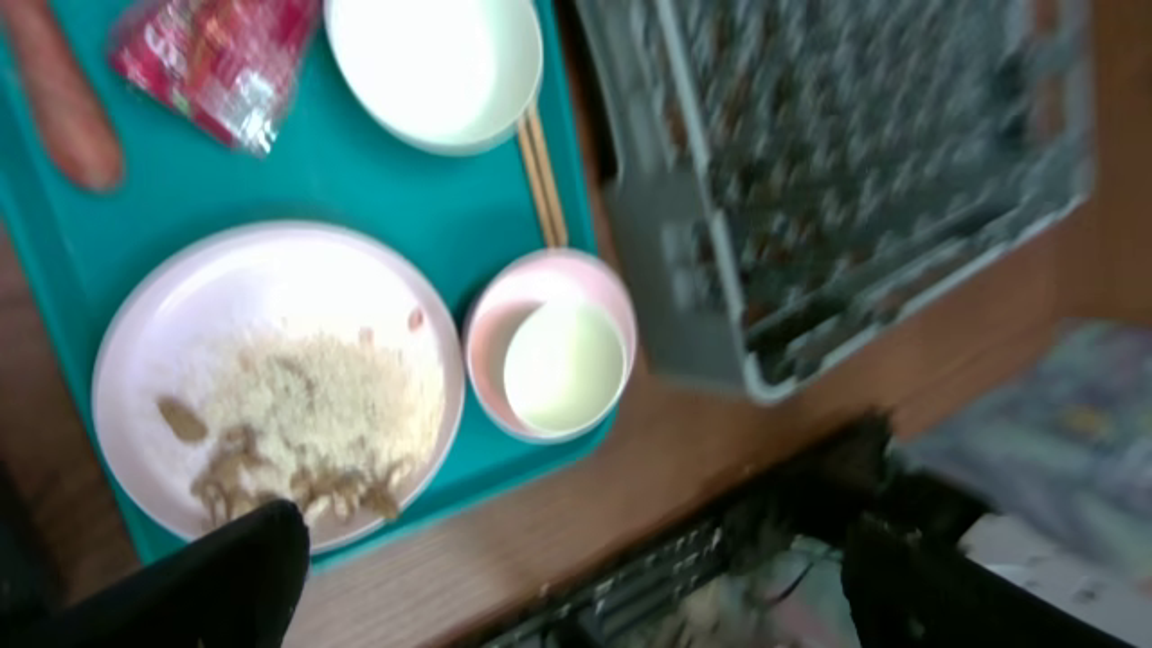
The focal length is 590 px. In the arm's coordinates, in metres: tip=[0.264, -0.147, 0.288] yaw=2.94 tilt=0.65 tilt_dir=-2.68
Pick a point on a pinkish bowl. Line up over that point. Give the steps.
Pinkish bowl: at (553, 276)
Spot straight below the gripper: (326, 350)
Error right in the image ≈ 0.127 m
Error up in the image ≈ 0.044 m
Image right, in the arm's axes = (cos(yaw), sin(yaw)) = (cos(2.94), sin(2.94)) = (-0.980, 0.200)
Image up, in the arm's axes = (-sin(yaw), cos(yaw)) = (-0.200, -0.980)
Move = error right * image right + error up * image up = 0.127 * (-0.980, 0.200) + 0.044 * (-0.200, -0.980) = (-0.133, -0.018) m
New position = tip + move = (0.264, -0.147) + (-0.133, -0.018) = (0.131, -0.165) m
Length of the move = sqrt((-0.133)^2 + (-0.018)^2) = 0.134 m
Lined up before moving (within 0.02 m)? 0.134 >= 0.02, so no
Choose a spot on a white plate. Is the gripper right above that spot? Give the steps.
White plate: at (290, 278)
Spot straight below the gripper: (326, 350)
Error right in the image ≈ -0.019 m
Error up in the image ≈ 0.041 m
Image right, in the arm's axes = (cos(yaw), sin(yaw)) = (cos(2.94), sin(2.94)) = (-0.980, 0.200)
Image up, in the arm's axes = (-sin(yaw), cos(yaw)) = (-0.200, -0.980)
Move = error right * image right + error up * image up = -0.019 * (-0.980, 0.200) + 0.041 * (-0.200, -0.980) = (0.010, -0.044) m
New position = tip + move = (0.264, -0.147) + (0.010, -0.044) = (0.274, -0.191) m
Length of the move = sqrt(0.010^2 + (-0.044)^2) = 0.045 m
Lined up (within 0.02 m)? 0.045 >= 0.02, so no
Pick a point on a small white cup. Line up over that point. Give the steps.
Small white cup: at (566, 360)
Spot straight below the gripper: (326, 350)
Error right in the image ≈ 0.127 m
Error up in the image ≈ -0.007 m
Image right, in the arm's axes = (cos(yaw), sin(yaw)) = (cos(2.94), sin(2.94)) = (-0.980, 0.200)
Image up, in the arm's axes = (-sin(yaw), cos(yaw)) = (-0.200, -0.980)
Move = error right * image right + error up * image up = 0.127 * (-0.980, 0.200) + (-0.007) * (-0.200, -0.980) = (-0.123, 0.032) m
New position = tip + move = (0.264, -0.147) + (-0.123, 0.032) = (0.141, -0.115) m
Length of the move = sqrt((-0.123)^2 + 0.032^2) = 0.127 m
Lined up before moving (within 0.02 m)? 0.127 >= 0.02, so no
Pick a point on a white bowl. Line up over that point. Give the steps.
White bowl: at (438, 56)
Spot straight below the gripper: (326, 350)
Error right in the image ≈ 0.053 m
Error up in the image ≈ 0.162 m
Image right, in the arm's axes = (cos(yaw), sin(yaw)) = (cos(2.94), sin(2.94)) = (-0.980, 0.200)
Image up, in the arm's axes = (-sin(yaw), cos(yaw)) = (-0.200, -0.980)
Move = error right * image right + error up * image up = 0.053 * (-0.980, 0.200) + 0.162 * (-0.200, -0.980) = (-0.084, -0.148) m
New position = tip + move = (0.264, -0.147) + (-0.084, -0.148) = (0.180, -0.295) m
Length of the move = sqrt((-0.084)^2 + (-0.148)^2) = 0.170 m
Lined up before moving (within 0.02 m)? 0.170 >= 0.02, so no
